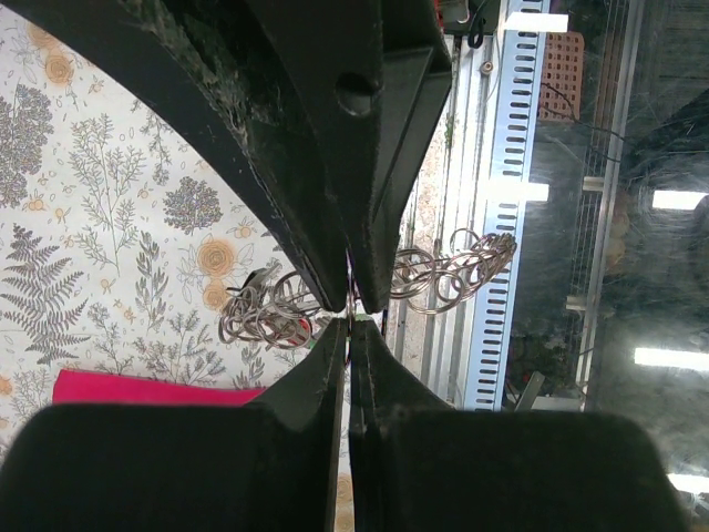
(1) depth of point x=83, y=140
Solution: Roughly 0.446 m.
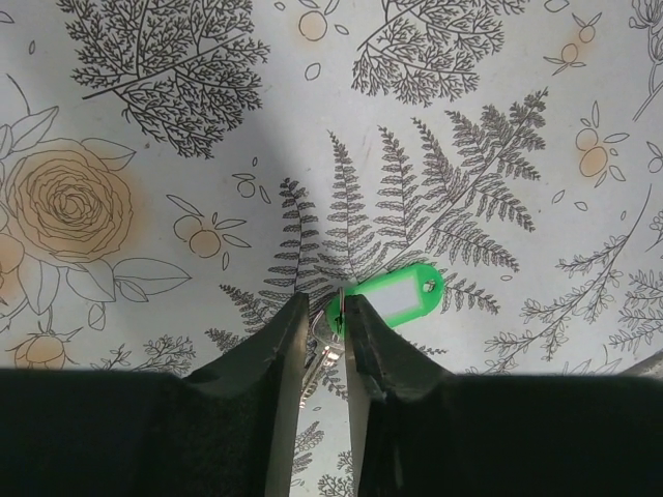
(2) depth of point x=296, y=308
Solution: Roughly 0.125 m.
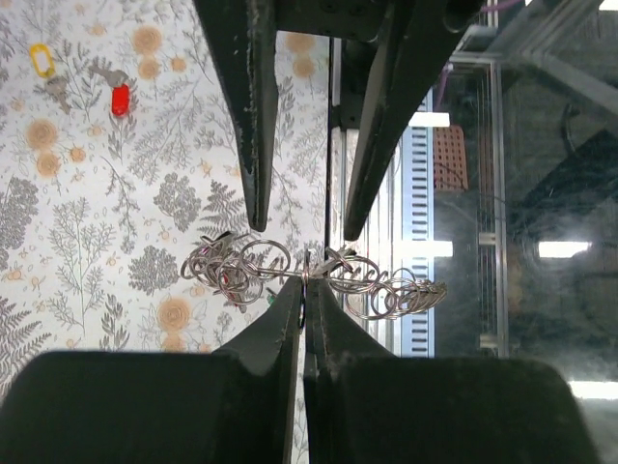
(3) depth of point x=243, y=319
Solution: Roughly 0.452 m.
